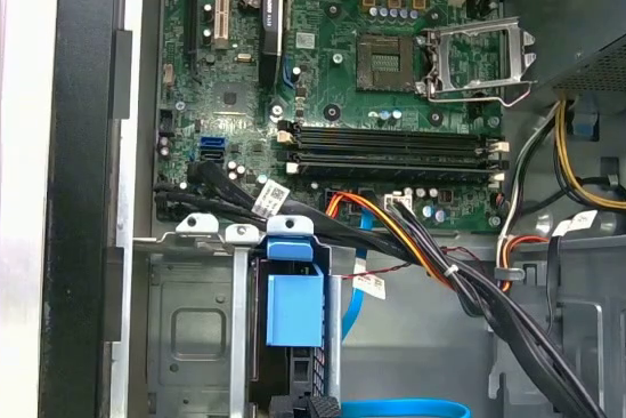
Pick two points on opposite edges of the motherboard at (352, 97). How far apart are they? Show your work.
Real span ≈ 22.7 cm
Edges: (160, 97), (490, 97)
Span in pixels = 490 - 160 = 330 px
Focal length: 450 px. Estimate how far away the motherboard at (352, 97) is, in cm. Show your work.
Depth = focal length · real span / span in pixels = 450 · 22.7 / 330 = 31.0 cm
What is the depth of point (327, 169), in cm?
29.0
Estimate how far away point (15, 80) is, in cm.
32.0
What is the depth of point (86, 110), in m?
0.15
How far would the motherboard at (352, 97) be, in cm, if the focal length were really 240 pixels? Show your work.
Depth = focal length · real span / span in pixels = 240 · 22.7 / 330 = 16.5 cm
